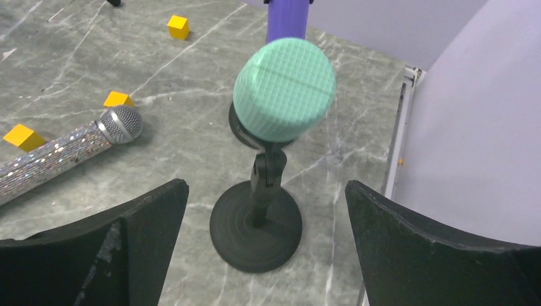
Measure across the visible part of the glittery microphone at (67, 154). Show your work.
Actual size ≈ 3.7 cm
Edge pixels: (59, 137), (73, 166)
Apparent size = √((73 − 59)² + (166 − 137)²) = 32 px
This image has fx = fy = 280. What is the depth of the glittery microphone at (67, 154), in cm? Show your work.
Depth = focal length × actual size / apparent size = 280 × 3.7 / 32 = 32.4 cm
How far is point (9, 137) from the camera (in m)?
0.341
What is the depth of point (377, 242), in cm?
10.4
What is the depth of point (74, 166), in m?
0.359
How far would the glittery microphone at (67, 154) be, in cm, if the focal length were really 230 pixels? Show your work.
Depth = focal length × actual size / apparent size = 230 × 3.7 / 32 = 26.6 cm
